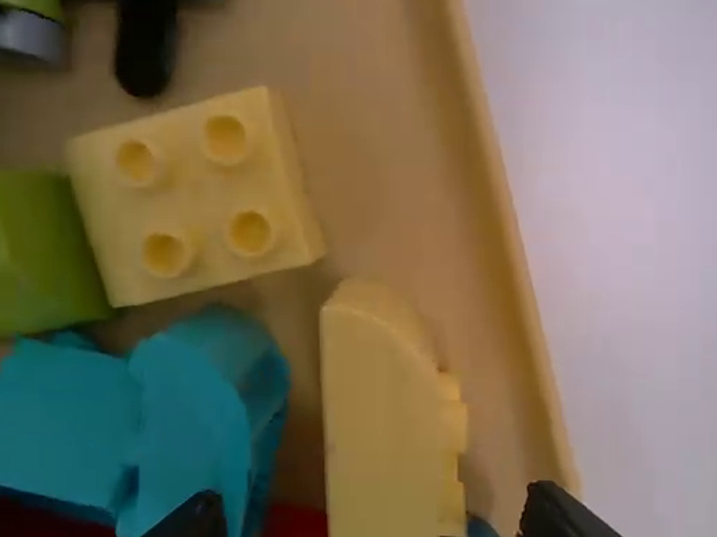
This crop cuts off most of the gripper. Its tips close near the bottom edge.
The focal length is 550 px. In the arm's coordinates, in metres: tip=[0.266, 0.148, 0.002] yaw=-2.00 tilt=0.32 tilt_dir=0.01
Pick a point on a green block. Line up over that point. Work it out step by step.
Green block: at (0, 257)
Going straight down, the gripper lands at: (377, 510)
Offset right in the picture ≈ -0.064 m
Offset up in the picture ≈ 0.044 m
Picture right, in the arm's axes = (cos(yaw), sin(yaw)) = (cos(-2.00), sin(-2.00)) = (-0.416, -0.909)
Picture up, in the arm's axes = (-sin(yaw), cos(yaw)) = (0.909, -0.416)
Move = offset right × picture right + offset up × picture up = -0.064 × (-0.416, -0.909) + 0.044 × (0.909, -0.416) = (0.067, 0.040) m
New position = tip + move = (0.266, 0.148) + (0.067, 0.040) = (0.333, 0.188) m
Distance to move = √(0.067² + 0.040²) = 0.078 m
Lined up before the move (within 0.02 m)? 0.078 ≥ 0.02, so no
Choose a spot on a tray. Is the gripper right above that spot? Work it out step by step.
Tray: at (368, 55)
Going straight down, the gripper lands at: (377, 510)
Offset right in the picture ≈ -0.005 m
Offset up in the picture ≈ 0.083 m
Picture right, in the arm's axes = (cos(yaw), sin(yaw)) = (cos(-2.00), sin(-2.00)) = (-0.416, -0.909)
Picture up, in the arm's axes = (-sin(yaw), cos(yaw)) = (0.909, -0.416)
Move = offset right × picture right + offset up × picture up = -0.005 × (-0.416, -0.909) + 0.083 × (0.909, -0.416) = (0.078, -0.030) m
New position = tip + move = (0.266, 0.148) + (0.078, -0.030) = (0.344, 0.118) m
Distance to move = √(0.078² + (-0.030)²) = 0.084 m
Lined up (within 0.02 m)? 0.084 ≥ 0.02, so no
